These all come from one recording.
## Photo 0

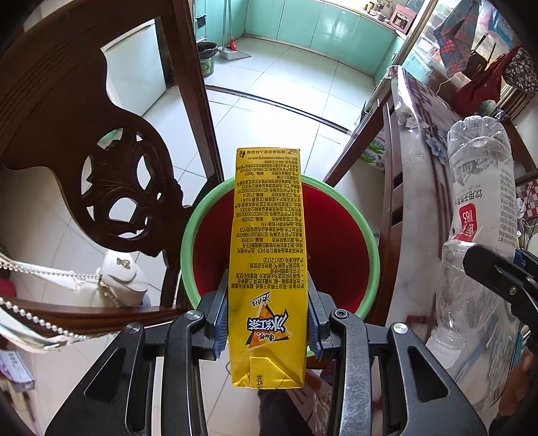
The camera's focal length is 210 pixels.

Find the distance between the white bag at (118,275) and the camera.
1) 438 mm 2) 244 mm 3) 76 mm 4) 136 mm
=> 2
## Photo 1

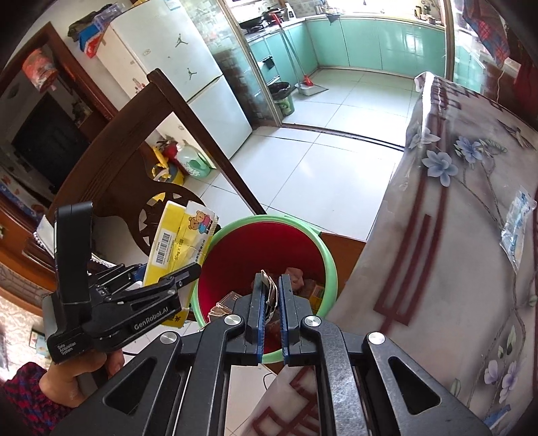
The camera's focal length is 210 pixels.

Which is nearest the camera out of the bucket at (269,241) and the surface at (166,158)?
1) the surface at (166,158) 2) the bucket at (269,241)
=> 2
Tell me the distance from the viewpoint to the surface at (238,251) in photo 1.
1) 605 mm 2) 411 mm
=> 2
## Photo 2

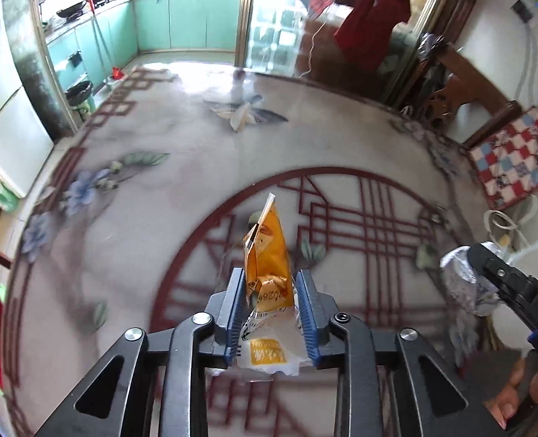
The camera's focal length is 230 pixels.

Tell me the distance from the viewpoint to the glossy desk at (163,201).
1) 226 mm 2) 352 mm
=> 1
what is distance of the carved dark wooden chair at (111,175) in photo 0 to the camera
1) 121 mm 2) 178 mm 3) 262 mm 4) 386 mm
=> 2
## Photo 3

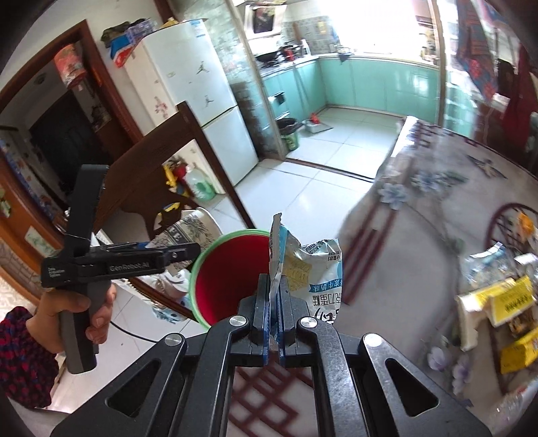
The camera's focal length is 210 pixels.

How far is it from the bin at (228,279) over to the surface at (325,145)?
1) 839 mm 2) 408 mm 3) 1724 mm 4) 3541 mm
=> 3
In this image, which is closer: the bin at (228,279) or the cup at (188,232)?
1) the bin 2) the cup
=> 2
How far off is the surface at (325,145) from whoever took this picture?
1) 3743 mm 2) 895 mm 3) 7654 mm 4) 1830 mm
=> 4
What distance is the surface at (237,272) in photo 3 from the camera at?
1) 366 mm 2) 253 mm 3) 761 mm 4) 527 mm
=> 4
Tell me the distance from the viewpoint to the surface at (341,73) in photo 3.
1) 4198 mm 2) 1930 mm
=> 2
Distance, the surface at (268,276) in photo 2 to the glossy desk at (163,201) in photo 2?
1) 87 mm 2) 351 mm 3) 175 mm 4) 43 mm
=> 3
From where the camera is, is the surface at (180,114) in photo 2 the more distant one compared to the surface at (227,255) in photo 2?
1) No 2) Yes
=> 2
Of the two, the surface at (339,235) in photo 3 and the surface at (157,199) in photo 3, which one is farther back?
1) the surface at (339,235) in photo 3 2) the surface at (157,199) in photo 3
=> 2
